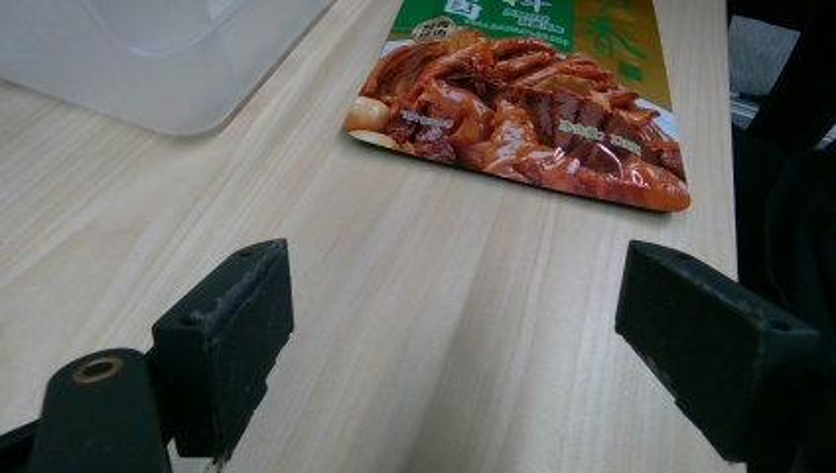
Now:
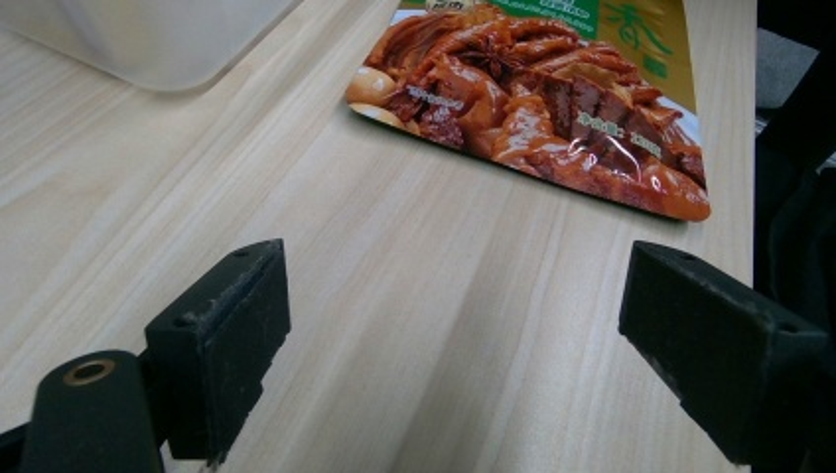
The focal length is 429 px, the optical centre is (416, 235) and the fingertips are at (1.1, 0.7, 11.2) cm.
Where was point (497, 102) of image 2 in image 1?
[484, 118]
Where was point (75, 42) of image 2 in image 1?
[102, 99]
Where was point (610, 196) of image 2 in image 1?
[595, 194]
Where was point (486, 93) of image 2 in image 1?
[473, 110]
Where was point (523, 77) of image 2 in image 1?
[506, 93]
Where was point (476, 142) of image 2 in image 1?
[467, 156]
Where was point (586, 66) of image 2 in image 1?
[565, 77]
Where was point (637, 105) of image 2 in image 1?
[616, 109]
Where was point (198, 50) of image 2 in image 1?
[210, 96]
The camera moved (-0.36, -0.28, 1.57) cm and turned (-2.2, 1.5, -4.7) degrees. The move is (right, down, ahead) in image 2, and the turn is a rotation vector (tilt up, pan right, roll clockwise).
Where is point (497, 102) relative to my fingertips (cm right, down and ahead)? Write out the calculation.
Same point in image 1: (484, 118)
Lens distortion: small
With the camera's turn undone = (484, 118) rotated by (2.2, -1.5, 4.7) degrees = (483, 106)
Parallax in x = 483 − 497 = -14 px
Pixels from centre = 483 − 416 = 67 px
Depth = (focal length × move right − pixels from centre × move ahead) ÷ parallax = (429 × (-0.36) − 67 × 1.57) ÷ (-14) = (-154.44 − 105.19) ÷ (-14) = -259.63 ÷ (-14) = 18.5 cm
Right of the camera = (x − centre x) × depth ÷ focal length = (497 − 416) × 18.5 ÷ 429 = 3.5 cm
Down from the camera = (y − centre y) × depth ÷ focal length = (102 − 235) × 18.5 ÷ 429 = -5.7 cm
Offset = (right, down, depth) − fingertips = (3.5, -5.7, 18.5) − (1.1, 0.7, 11.2) = (2.4, -6.4, 7.3) cm
Between the fingers? no
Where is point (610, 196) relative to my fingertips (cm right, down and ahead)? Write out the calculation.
Same point in image 1: (595, 194)
Lens distortion: small
With the camera's turn undone = (595, 194) rotated by (2.2, -1.5, 4.7) degrees = (586, 192)
Parallax in x = 586 − 610 = -24 px
Pixels from centre = 586 − 416 = 170 px
Depth = (focal length × move right − pixels from centre × move ahead) ÷ parallax = (429 × (-0.36) − 170 × 1.57) ÷ (-24) = (-154.44 − 266.9) ÷ (-24) = -421.34 ÷ (-24) = 17.6 cm
Right of the camera = (x − centre x) × depth ÷ focal length = (610 − 416) × 17.6 ÷ 429 = 8.0 cm
Down from the camera = (y − centre y) × depth ÷ focal length = (196 − 235) × 17.6 ÷ 429 = -1.6 cm
Offset = (right, down, depth) − fingertips = (8.0, -1.6, 17.6) − (1.1, 0.7, 11.2) = (6.9, -2.3, 6.4) cm
Between the fingers? no
